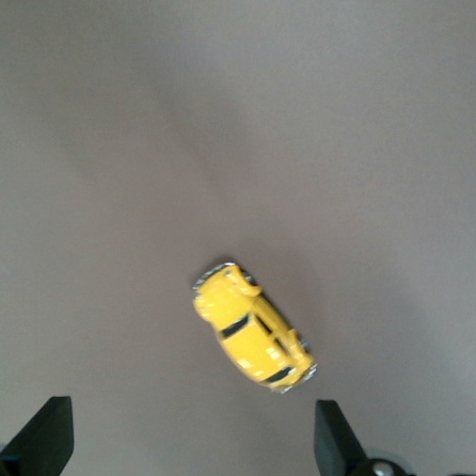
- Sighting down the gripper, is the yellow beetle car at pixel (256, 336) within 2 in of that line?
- Yes.
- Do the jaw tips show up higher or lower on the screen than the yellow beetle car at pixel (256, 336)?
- Lower.
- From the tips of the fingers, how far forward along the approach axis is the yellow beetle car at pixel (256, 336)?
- ~13.2 cm.
